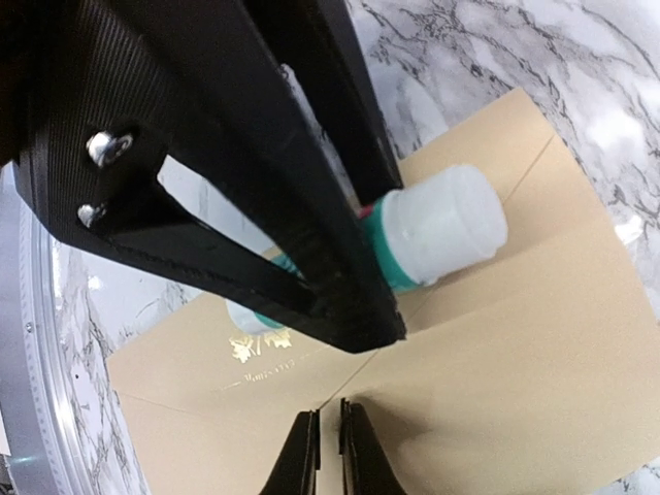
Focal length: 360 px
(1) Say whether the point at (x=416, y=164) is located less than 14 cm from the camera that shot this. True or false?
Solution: True.
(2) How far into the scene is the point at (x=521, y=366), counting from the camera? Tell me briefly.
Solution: 7.7 cm from the camera.
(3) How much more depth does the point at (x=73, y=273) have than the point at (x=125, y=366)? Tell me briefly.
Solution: The gap is 4.5 cm.
